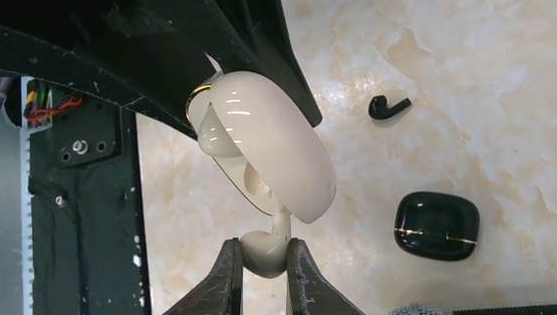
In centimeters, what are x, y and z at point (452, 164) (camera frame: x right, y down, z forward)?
(12.5, 0.6, 30.6)

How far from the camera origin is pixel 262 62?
139 mm

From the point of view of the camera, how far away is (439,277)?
0.954ft

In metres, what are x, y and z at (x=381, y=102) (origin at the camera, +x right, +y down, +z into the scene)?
(0.076, -0.040, 0.321)

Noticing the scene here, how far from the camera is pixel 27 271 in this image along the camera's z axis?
39.5 cm

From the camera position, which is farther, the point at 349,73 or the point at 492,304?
the point at 349,73

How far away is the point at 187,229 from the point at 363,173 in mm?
152

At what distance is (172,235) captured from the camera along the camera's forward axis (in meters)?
0.362

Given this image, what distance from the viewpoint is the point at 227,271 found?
109 millimetres

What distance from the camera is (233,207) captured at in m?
0.351

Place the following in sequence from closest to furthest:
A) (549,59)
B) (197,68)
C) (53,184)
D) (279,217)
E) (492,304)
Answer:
(279,217), (197,68), (492,304), (549,59), (53,184)

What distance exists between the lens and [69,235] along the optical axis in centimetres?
38.9

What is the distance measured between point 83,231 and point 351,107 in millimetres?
262

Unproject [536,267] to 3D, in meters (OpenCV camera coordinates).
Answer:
(0.169, 0.072, 0.274)

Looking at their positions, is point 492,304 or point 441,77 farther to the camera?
point 441,77

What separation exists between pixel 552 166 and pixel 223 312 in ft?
0.926

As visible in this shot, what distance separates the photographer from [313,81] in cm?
35.6

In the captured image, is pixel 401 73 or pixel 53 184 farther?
pixel 53 184

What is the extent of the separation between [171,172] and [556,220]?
0.295 meters

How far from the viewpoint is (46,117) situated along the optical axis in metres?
0.426

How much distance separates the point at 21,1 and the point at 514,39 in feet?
1.023

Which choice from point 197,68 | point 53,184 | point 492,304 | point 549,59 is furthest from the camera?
point 53,184

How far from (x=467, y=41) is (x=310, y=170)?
0.255m
